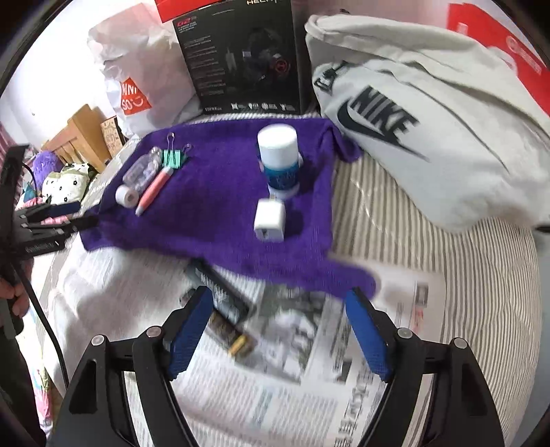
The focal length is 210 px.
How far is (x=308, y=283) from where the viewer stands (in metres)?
0.170

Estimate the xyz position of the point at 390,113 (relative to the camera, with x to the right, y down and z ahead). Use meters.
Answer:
(0.118, -0.127, 0.175)

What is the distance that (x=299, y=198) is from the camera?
22.9cm

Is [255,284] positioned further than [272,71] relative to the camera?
No

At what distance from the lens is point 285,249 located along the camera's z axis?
200mm

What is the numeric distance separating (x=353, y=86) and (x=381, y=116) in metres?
0.061

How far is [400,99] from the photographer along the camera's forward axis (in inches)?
6.24

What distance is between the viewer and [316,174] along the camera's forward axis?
221 millimetres

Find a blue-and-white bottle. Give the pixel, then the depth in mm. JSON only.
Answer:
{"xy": [279, 156], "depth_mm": 177}

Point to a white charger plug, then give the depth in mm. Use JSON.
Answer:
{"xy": [270, 221], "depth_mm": 187}

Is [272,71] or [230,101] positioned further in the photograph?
[230,101]

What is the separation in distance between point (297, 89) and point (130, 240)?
0.329m

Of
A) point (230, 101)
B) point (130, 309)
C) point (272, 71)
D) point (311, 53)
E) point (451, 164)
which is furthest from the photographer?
point (230, 101)

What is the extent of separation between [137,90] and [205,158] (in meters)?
0.204

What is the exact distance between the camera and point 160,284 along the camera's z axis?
0.202m

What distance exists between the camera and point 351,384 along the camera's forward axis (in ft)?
0.440

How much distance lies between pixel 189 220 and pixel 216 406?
0.201m

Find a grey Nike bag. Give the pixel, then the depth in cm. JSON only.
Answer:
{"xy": [429, 116], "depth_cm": 13.7}

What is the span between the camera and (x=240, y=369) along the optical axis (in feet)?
0.502

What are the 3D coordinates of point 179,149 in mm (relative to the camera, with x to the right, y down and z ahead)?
(-170, -144, 311)
